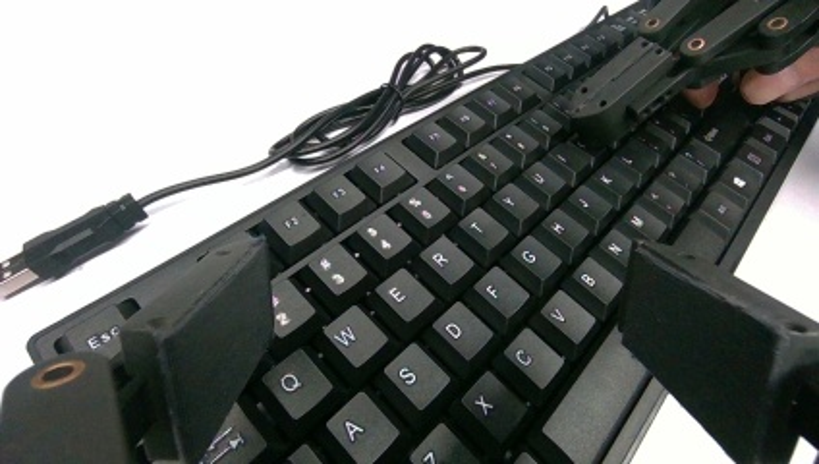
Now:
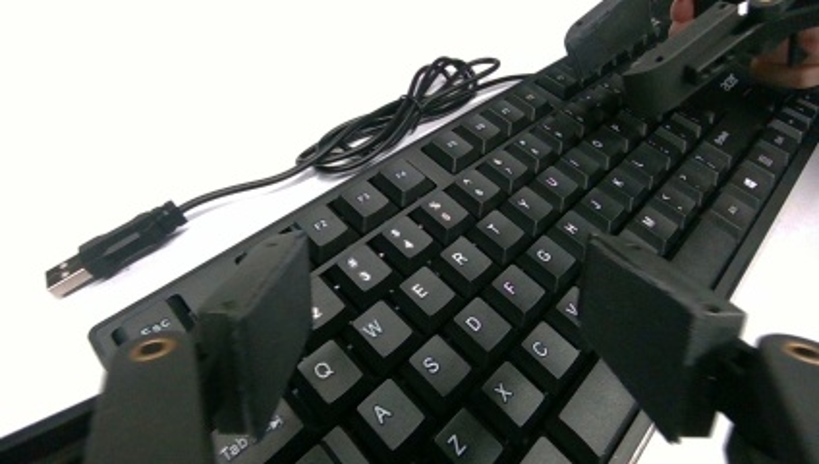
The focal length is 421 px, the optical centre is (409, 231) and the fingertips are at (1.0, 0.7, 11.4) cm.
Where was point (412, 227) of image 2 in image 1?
[390, 225]
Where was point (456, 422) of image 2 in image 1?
[433, 438]
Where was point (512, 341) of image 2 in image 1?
[494, 349]
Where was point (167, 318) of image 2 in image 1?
[117, 325]
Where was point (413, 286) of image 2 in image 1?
[389, 290]
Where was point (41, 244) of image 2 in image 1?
out of view
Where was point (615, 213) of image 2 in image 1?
[602, 212]
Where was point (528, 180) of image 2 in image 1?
[514, 176]
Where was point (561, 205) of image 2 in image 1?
[547, 203]
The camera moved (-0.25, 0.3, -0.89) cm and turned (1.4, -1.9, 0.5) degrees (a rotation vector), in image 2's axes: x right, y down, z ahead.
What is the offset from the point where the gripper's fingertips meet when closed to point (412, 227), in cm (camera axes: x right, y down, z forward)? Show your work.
Same point in image 1: (390, 225)
Lens distortion: small
Without the rotation = (390, 225) rotated by (-1.4, 1.9, -0.5) degrees = (404, 235)
Shift in x = 404 − 412 = -8 px, too small to triangulate
Estimated depth ≈ 14.6 cm
Right of the camera = (x − centre x) × depth / focal length = (412 − 409) × 14.6 / 421 = 0.1 cm
Down from the camera = (y − centre y) × depth / focal length = (227 − 231) × 14.6 / 421 = -0.1 cm
Offset = (right, down, depth) − fingertips = (0.1, -0.1, 14.6) − (1.0, 0.7, 11.4) = (-0.9, -0.8, 3.2) cm
Between the fingers? no
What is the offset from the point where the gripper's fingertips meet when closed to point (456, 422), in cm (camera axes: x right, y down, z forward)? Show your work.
Same point in image 1: (433, 438)
Lens distortion: small
Without the rotation = (433, 438) rotated by (-1.4, 1.9, -0.5) degrees = (449, 451)
Shift in y = 451 − 422 = 29 px
Pixels from centre = 451 − 231 = 220 px
Depth = (focal length × move down − pixels from centre × move ahead) / shift = (421 × 0.3 − 220 × (-0.89)) / 29 = (126.3 − (-195.8)) / 29 = 322.1 / 29 = 11.1 cm
Right of the camera = (x − centre x) × depth / focal length = (456 − 409) × 11.1 / 421 = 1.2 cm
Down from the camera = (y − centre y) × depth / focal length = (422 − 231) × 11.1 / 421 = 5.0 cm
Offset = (right, down, depth) − fingertips = (1.2, 5.0, 11.1) − (1.0, 0.7, 11.4) = (0.2, 4.3, -0.3) cm
Between the fingers? no
